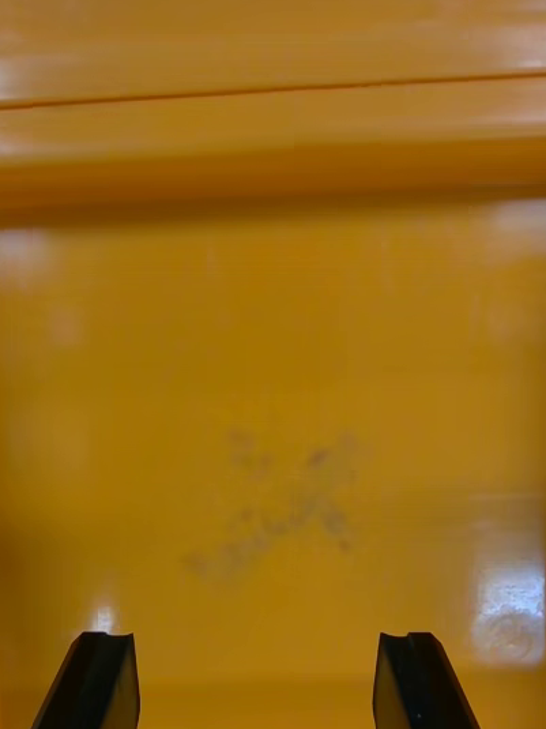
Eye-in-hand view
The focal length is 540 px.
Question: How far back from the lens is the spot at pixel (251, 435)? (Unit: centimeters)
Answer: 23.0 cm

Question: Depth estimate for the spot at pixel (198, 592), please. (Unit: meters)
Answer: 0.244 m

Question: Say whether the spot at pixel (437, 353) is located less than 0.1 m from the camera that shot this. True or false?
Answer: False

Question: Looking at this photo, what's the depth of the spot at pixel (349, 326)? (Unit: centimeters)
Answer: 22.3 cm

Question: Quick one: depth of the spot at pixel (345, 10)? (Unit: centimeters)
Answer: 20.0 cm

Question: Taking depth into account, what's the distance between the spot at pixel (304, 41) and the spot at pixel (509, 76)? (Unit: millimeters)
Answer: 56 mm

